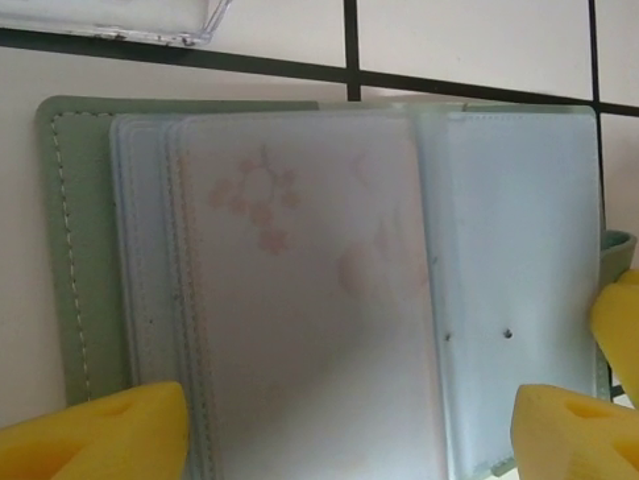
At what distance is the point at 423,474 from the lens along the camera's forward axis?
5.03 inches

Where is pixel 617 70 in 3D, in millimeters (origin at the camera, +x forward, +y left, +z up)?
(180, -108, 61)

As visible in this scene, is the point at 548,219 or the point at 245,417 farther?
the point at 548,219

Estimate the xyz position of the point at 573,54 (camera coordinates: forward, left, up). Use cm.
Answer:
(16.9, -8.6, 6.2)

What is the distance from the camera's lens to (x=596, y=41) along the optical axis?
174 millimetres

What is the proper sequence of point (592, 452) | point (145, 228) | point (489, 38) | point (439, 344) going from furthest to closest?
point (489, 38) → point (439, 344) → point (145, 228) → point (592, 452)

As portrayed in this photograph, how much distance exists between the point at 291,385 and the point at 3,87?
0.078 metres

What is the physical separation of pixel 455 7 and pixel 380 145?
5.7 centimetres

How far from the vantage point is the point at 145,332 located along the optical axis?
101mm

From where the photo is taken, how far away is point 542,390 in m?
0.085

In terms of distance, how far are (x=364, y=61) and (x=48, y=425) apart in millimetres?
102

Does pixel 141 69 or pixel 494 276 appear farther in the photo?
pixel 494 276

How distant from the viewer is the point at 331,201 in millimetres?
112

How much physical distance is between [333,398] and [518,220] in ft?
0.232

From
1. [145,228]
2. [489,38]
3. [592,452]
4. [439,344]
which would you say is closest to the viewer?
[592,452]

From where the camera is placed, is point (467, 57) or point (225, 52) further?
point (467, 57)

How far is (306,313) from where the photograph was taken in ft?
0.360

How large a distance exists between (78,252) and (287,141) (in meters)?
0.045

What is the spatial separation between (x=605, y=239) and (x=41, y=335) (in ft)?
0.538

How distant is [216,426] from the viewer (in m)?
0.102

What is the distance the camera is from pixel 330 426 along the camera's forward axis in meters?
0.115

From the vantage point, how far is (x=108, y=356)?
0.102 meters

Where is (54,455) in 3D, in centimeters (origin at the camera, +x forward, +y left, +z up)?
(7.6, 3.7, -3.0)
